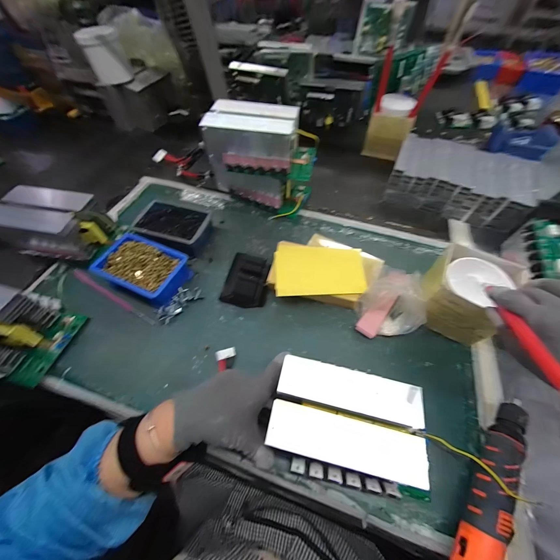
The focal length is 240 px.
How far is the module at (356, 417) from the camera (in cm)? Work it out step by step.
Opposite edges: (270, 407), (426, 447)
Real size ~ 20.4 cm
Apparent size = sqrt((426 - 270)**2 + (447 - 407)**2) = 161 px
Distance from the camera = focal length * real size / apparent size = 240 * 20.4 / 161 = 30.4 cm
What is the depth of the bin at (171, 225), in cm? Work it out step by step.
Opposite edges: (142, 210), (208, 238)
Real size ~ 15.2 cm
Apparent size = sqrt((208 - 142)**2 + (238 - 210)**2) = 72 px
Distance from the camera = focal length * real size / apparent size = 240 * 15.2 / 72 = 50.7 cm
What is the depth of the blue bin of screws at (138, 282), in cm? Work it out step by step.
Opposite edges: (109, 247), (182, 286)
Real size ~ 15.5 cm
Apparent size = sqrt((182 - 109)**2 + (286 - 247)**2) = 83 px
Distance from the camera = focal length * real size / apparent size = 240 * 15.5 / 83 = 44.8 cm
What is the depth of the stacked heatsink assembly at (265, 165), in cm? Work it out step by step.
Opposite edges: (202, 142), (318, 142)
Real size ~ 25.8 cm
Apparent size = 318 - 202 = 116 px
Distance from the camera = focal length * real size / apparent size = 240 * 25.8 / 116 = 53.4 cm
